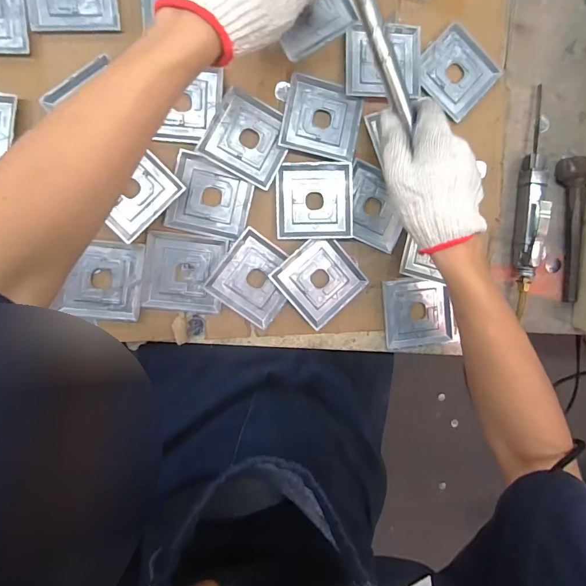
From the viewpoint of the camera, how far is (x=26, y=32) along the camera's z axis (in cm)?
40.6

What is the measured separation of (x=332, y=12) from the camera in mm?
377

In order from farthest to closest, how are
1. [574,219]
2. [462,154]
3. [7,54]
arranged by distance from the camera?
[574,219], [7,54], [462,154]

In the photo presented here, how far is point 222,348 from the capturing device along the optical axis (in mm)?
513

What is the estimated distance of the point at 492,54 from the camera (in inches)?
16.81

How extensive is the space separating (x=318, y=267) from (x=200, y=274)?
14.0 centimetres

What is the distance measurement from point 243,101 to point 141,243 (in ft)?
0.664

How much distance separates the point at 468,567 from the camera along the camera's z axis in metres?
0.319

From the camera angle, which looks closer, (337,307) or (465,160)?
(465,160)

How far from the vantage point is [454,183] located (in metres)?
0.310

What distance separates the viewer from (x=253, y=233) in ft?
1.475

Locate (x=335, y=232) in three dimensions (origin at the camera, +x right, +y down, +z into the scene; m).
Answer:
(0.052, -0.074, 0.447)

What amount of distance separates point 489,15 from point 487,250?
0.975ft

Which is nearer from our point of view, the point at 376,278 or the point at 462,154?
the point at 462,154

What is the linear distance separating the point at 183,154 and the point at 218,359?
0.256 m

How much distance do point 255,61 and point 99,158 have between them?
259mm

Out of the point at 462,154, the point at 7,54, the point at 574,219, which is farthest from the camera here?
the point at 574,219

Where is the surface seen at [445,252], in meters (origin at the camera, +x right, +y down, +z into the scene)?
(0.138, -0.037, 0.328)

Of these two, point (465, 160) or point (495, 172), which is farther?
point (495, 172)

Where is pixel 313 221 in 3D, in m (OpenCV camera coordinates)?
(0.026, -0.087, 0.447)

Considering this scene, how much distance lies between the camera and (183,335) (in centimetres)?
47.5

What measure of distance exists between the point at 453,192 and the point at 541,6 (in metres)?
0.352

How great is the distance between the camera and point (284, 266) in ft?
1.494
